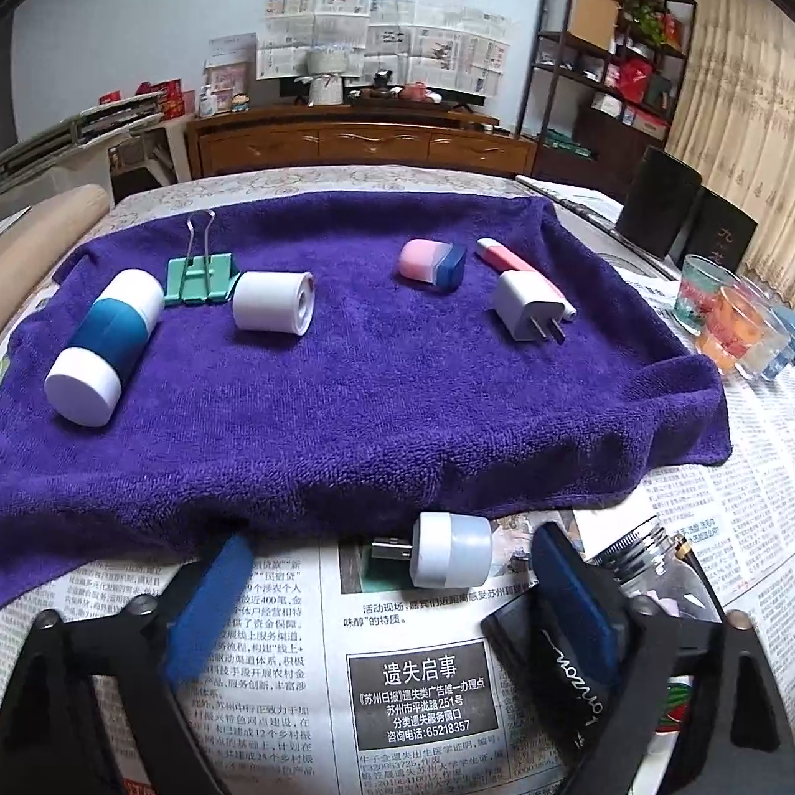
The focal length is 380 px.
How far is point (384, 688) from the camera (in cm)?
9.0
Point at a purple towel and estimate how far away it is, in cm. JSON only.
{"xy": [337, 413], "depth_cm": 14.4}
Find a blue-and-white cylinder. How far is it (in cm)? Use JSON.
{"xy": [106, 345], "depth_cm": 12.1}
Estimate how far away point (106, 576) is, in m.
0.097
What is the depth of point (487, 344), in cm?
17.8
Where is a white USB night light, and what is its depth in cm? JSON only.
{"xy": [449, 550], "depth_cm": 9.7}
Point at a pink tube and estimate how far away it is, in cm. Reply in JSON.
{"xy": [505, 258], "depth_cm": 21.8}
